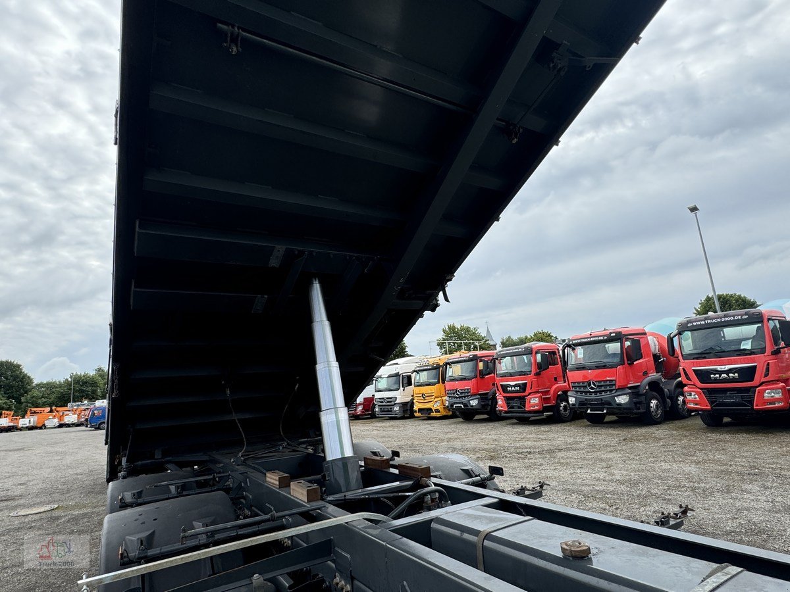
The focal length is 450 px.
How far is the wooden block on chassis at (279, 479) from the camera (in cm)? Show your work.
Endpoints: (265, 475), (290, 482)
True size ≈ 14.6 cm
Size in the image = sqrt((290 - 265)^2 + (482 - 475)^2) = 26 px
Depth = focal length * true size / size in the image = 450 * 14.6 / 26 = 252.7 cm
